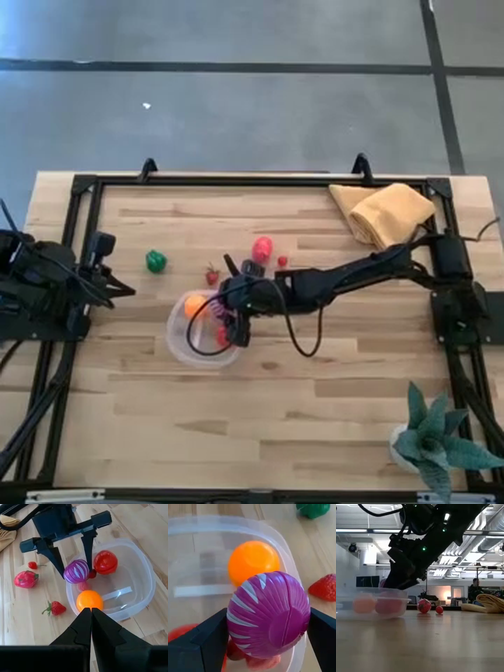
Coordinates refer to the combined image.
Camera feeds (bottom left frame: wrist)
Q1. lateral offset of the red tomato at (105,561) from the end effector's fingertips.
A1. Should be 4.1 centimeters right.

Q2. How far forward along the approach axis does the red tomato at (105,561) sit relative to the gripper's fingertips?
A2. 20.5 centimeters more.

